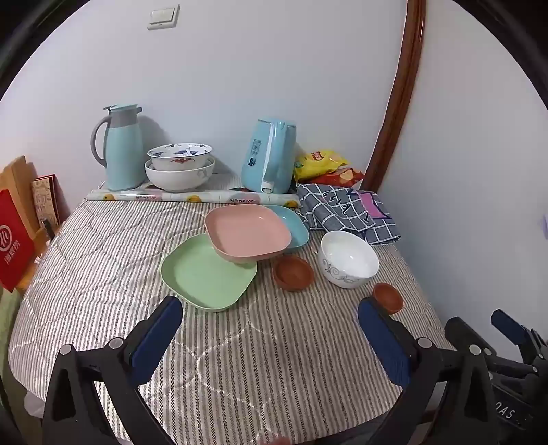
<question>Which has more distance from the camera: the spot at [344, 244] or the spot at [235, 383]?</question>
<answer>the spot at [344, 244]</answer>
<question>what depth is the spot at [270, 248] at
(in centimeters)</question>
<answer>about 36.3 centimeters</answer>
<question>From where the camera sits, does the spot at [157, 119] lie nearer than the spot at [387, 397]?</question>
<answer>no</answer>
<question>Can you tell how far the spot at [187, 184] is from the camera, in centimeters?</question>
<answer>about 47.2 centimeters</answer>
<question>I want to know how far the spot at [255, 289] is from the camera. (in centimeters)</question>
<answer>about 34.2 centimeters</answer>
<question>Measure how far the spot at [255, 289] and the spot at [187, 184] are from each other. (in centimeters)</question>
<answer>about 30.7 centimeters</answer>
